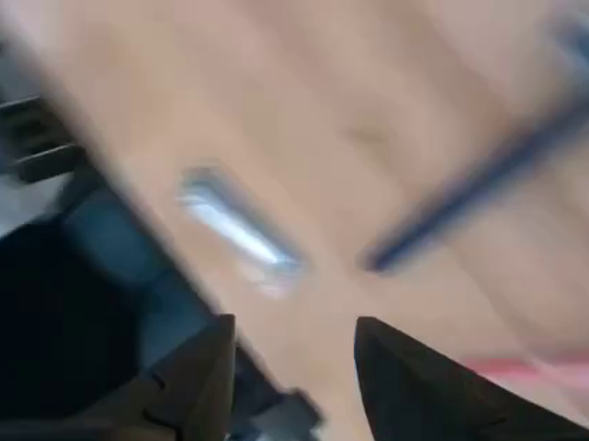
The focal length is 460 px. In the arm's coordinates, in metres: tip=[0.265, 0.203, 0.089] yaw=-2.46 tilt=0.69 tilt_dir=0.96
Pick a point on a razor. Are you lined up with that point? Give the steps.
Razor: pixel (474, 182)
Going straight down, the gripper lands at: (441, 207)
Error right in the image ≈ 0.009 m
Error up in the image ≈ 0.012 m
Image right, in the arm's axes = (cos(yaw), sin(yaw)) = (cos(-2.46), sin(-2.46)) = (-0.777, -0.630)
Image up, in the arm's axes = (-sin(yaw), cos(yaw)) = (0.630, -0.777)
Move = error right × image right + error up × image up = 0.009 × (-0.777, -0.630) + 0.012 × (0.630, -0.777) = (0.001, -0.015) m
Goal = tip + move = (0.265, 0.203) + (0.001, -0.015) = (0.266, 0.188) m
Length of the move = √(0.001² + (-0.015)²) = 0.015 m
Lined up (within 0.02 m)? 0.015 < 0.02, so yes
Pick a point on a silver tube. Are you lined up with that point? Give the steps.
Silver tube: pixel (235, 240)
Going straight down, the gripper lands at: (441, 207)
Error right in the image ≈ -0.100 m
Error up in the image ≈ -0.046 m
Image right, in the arm's axes = (cos(yaw), sin(yaw)) = (cos(-2.46), sin(-2.46)) = (-0.777, -0.630)
Image up, in the arm's axes = (-sin(yaw), cos(yaw)) = (0.630, -0.777)
Move = error right × image right + error up × image up = -0.100 × (-0.777, -0.630) + (-0.046) × (0.630, -0.777) = (0.049, 0.099) m
Goal = tip + move = (0.265, 0.203) + (0.049, 0.099) = (0.314, 0.302) m
Length of the move = √(0.049² + 0.099²) = 0.110 m
Lined up (within 0.02 m)? 0.110 ≥ 0.02, so no
